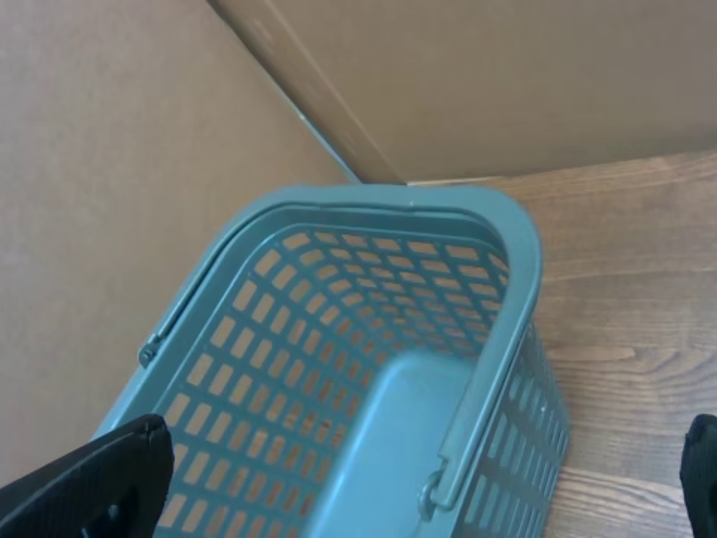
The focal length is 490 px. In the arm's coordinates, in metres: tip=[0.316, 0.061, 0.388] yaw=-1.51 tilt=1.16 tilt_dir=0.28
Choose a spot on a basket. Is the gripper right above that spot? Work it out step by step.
Basket: at (344, 378)
Going straight down, the gripper lands: below the image
Error right in the image ≈ -0.245 m
Error up in the image ≈ 0.197 m
Image right, in the arm's axes = (cos(yaw), sin(yaw)) = (cos(-1.51), sin(-1.51)) = (0.061, -0.998)
Image up, in the arm's axes = (-sin(yaw), cos(yaw)) = (0.998, 0.061)
Move = error right * image right + error up * image up = -0.245 * (0.061, -0.998) + 0.197 * (0.998, 0.061) = (0.182, 0.257) m
Target = tip + move = (0.316, 0.061) + (0.182, 0.257) = (0.498, 0.318) m
Distance to move = sqrt(0.182^2 + 0.257^2) = 0.315 m
Lined up (within 0.02 m)? 0.315 >= 0.02, so no
